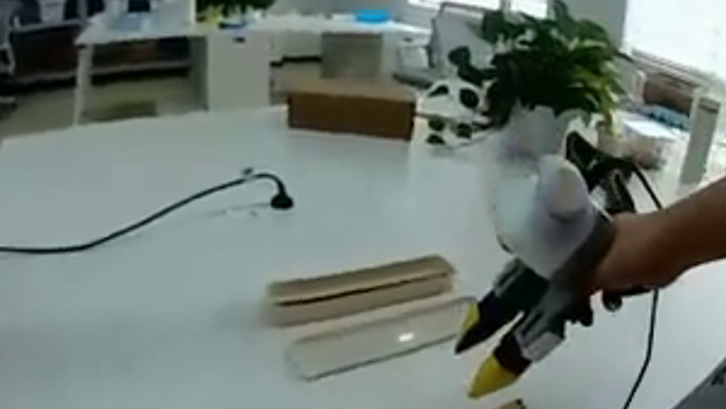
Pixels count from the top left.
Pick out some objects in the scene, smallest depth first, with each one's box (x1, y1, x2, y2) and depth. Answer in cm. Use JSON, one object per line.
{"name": "green potted plant", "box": [448, 0, 624, 155], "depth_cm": 104.4}
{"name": "brown cardboard box", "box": [288, 80, 416, 140], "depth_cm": 115.8}

